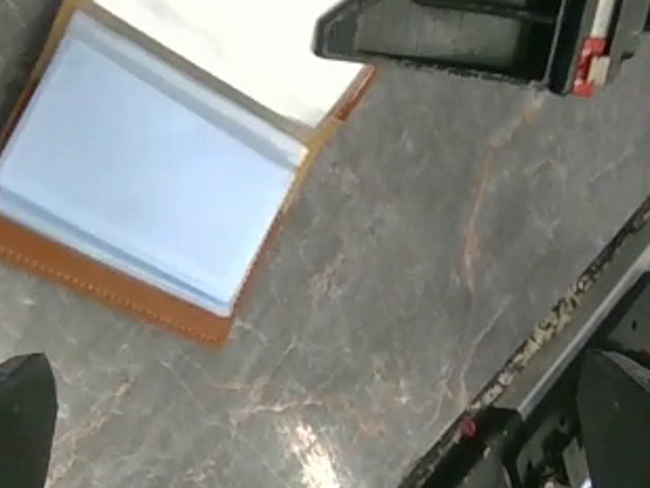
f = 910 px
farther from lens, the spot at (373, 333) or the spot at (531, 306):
The spot at (531, 306)
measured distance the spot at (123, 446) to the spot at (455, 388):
0.205 m
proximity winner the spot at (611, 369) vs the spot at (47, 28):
The spot at (611, 369)
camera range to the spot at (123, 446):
0.336 m
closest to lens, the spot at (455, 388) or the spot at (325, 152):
The spot at (325, 152)
